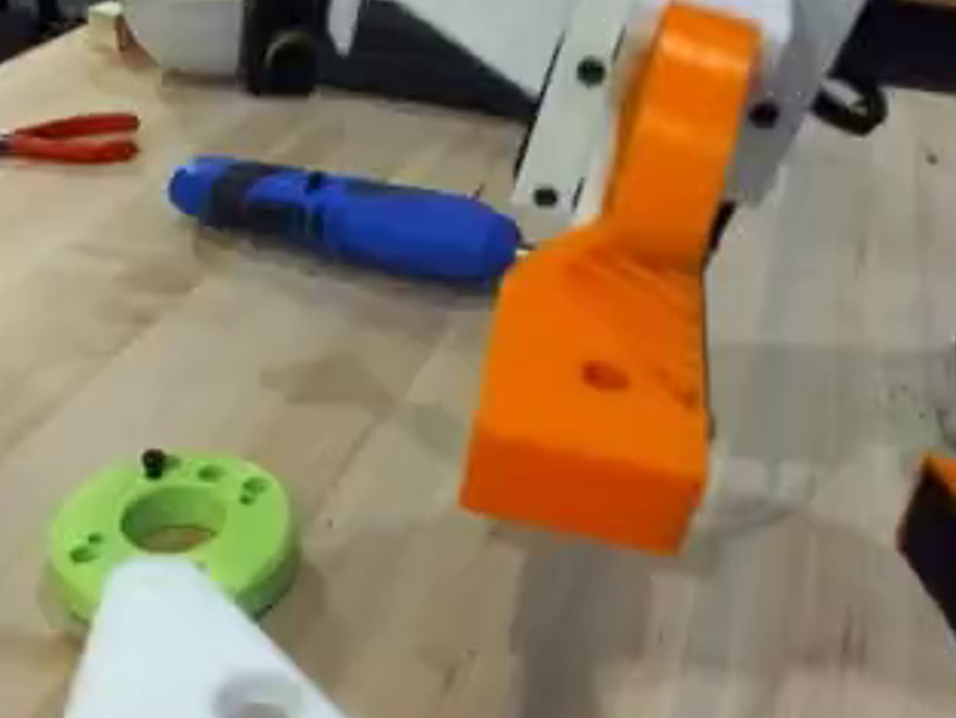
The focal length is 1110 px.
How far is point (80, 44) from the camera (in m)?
0.921
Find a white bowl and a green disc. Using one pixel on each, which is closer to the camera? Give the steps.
White bowl: pixel (184, 22), depth ≈ 79.5 cm
Green disc: pixel (184, 502), depth ≈ 41.8 cm
Depths: 41.8 < 79.5
Closer: green disc
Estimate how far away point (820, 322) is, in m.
0.573
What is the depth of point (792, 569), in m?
0.421
